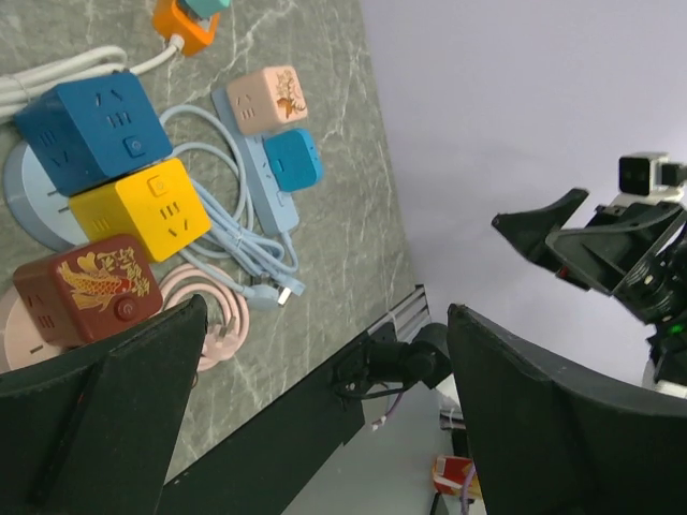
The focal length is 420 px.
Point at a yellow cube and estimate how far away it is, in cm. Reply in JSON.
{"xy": [154, 204], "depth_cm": 28.4}
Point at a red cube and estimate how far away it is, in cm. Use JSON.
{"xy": [89, 292], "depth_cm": 24.2}
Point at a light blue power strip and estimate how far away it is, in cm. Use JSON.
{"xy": [275, 208], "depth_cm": 48.6}
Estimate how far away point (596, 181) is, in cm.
70.4
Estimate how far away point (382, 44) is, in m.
0.828
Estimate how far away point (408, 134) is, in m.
0.843
